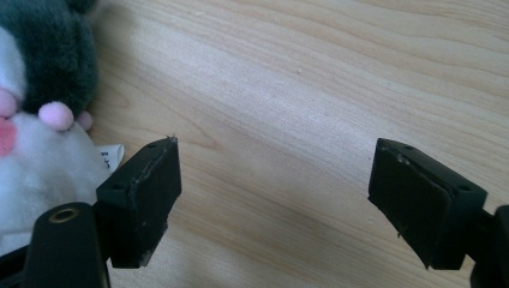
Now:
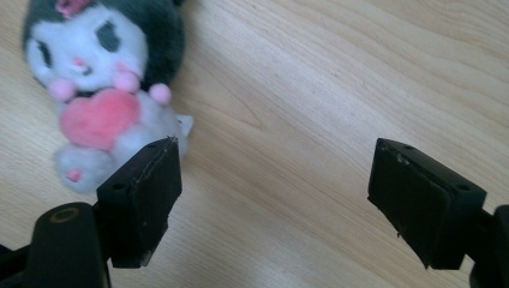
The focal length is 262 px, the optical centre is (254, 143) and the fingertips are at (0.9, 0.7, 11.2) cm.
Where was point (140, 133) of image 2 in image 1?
[9, 168]
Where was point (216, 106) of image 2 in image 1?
[156, 129]
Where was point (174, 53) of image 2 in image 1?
[70, 61]
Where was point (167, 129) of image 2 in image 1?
[67, 160]
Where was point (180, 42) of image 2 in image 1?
[78, 48]
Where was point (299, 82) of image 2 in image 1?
[254, 86]
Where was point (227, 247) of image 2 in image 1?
out of view
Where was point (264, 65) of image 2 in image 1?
[209, 73]
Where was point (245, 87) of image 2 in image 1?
[189, 101]
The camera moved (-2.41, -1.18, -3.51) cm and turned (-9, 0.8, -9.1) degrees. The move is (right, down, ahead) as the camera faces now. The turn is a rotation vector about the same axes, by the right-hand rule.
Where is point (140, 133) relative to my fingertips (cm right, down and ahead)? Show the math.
Same point in image 1: (9, 168)
Lens distortion: small
With the camera's turn undone = (9, 168) rotated by (9, -0.8, 9.1) degrees = (2, 87)
Shift in x = 2 - 140 = -138 px
Pixels from centre = 2 - 254 = -252 px
Depth = (focal length * move right - pixels from centre * move ahead) / shift = (262 * (-2.41) - (-252) * (-3.51)) / (-138) = (-631.42 - 884.52) / (-138) = -1515.94 / (-138) = 11.0 cm
Right of the camera = (x - centre x) * depth / focal length = (140 - 254) * 11.0 / 262 = -4.8 cm
Down from the camera = (y - centre y) * depth / focal length = (133 - 143) * 11.0 / 262 = -0.4 cm
From the fingertips = (right, down, depth) - fingertips = (-4.8, -0.4, 11.0) - (0.9, 0.7, 11.2) = (-5.7, -1.1, -0.2) cm
Between the fingers? no
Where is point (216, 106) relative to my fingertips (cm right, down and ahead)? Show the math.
Same point in image 1: (156, 129)
Lens distortion: small
With the camera's turn undone = (156, 129) rotated by (9, -0.8, 9.1) degrees = (156, 71)
Shift in x = 156 - 216 = -60 px
Pixels from centre = 156 - 254 = -98 px
Depth = (focal length * move right - pixels from centre * move ahead) / shift = (262 * (-2.41) - (-98) * (-3.51)) / (-60) = (-631.42 - 343.98) / (-60) = -975.4 / (-60) = 16.3 cm
Right of the camera = (x - centre x) * depth / focal length = (216 - 254) * 16.3 / 262 = -2.4 cm
Down from the camera = (y - centre y) * depth / focal length = (106 - 143) * 16.3 / 262 = -2.3 cm
From the fingertips = (right, down, depth) - fingertips = (-2.4, -2.3, 16.3) - (0.9, 0.7, 11.2) = (-3.3, -3.0, 5.1) cm
Between the fingers? no
